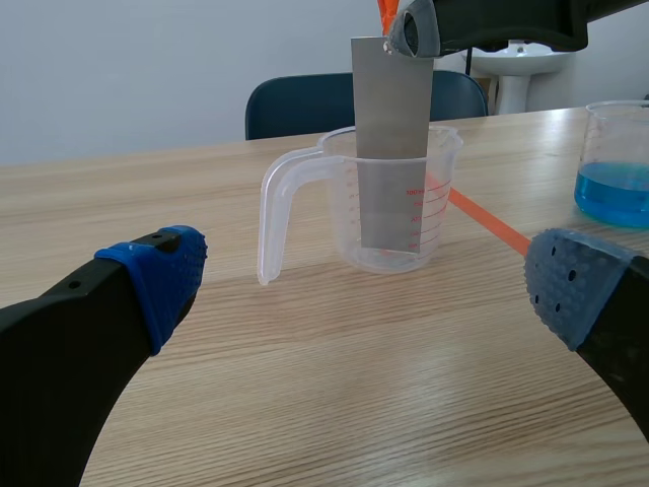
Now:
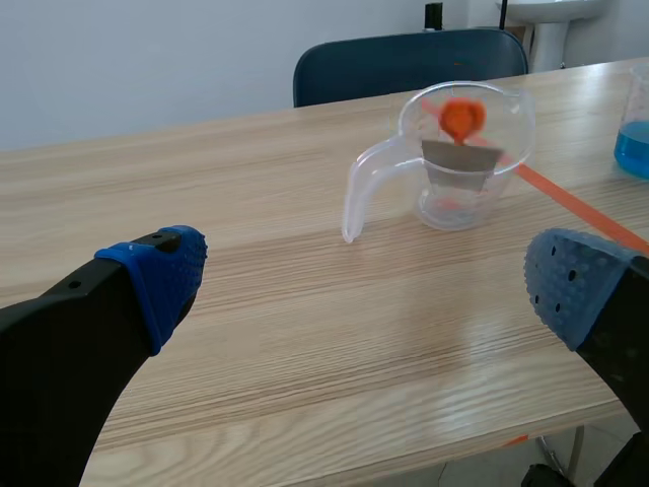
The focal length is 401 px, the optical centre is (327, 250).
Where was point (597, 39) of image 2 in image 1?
[556, 92]
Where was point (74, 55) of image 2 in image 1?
[16, 79]
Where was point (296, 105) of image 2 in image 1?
[248, 137]
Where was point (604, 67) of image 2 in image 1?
[563, 112]
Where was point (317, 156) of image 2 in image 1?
[255, 191]
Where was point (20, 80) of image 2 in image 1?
out of view
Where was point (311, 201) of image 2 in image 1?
[234, 241]
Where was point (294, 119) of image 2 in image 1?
[244, 151]
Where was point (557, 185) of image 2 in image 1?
[513, 229]
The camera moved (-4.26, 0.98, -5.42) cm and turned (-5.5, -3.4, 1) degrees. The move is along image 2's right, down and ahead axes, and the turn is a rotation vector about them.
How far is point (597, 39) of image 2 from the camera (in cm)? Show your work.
Same point in image 1: (556, 92)
Lens distortion: small
With the camera's turn undone = (556, 92) rotated by (5.5, 3.4, -1) degrees = (597, 34)
Disparity in y = 34 − 39 = -5 px, too small to triangulate
Estimated depth ≈ 206.4 cm
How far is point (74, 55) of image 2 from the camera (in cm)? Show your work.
Same point in image 1: (16, 79)
Lens distortion: small
With the camera's turn undone = (16, 79) rotated by (5.5, 3.4, -1) degrees = (36, 46)
Disparity in x = 36 − 74 = -38 px
Pixels from centre = 36 − 327 = -291 px
Depth = (focal length × move right − pixels from centre × move ahead) ÷ disparity = (401 × (-4.26) − (-291) × (-5.42)) ÷ (-38) = (-1708.26 − 1577.22) ÷ (-38) = -3285.48 ÷ (-38) = 86.5 cm
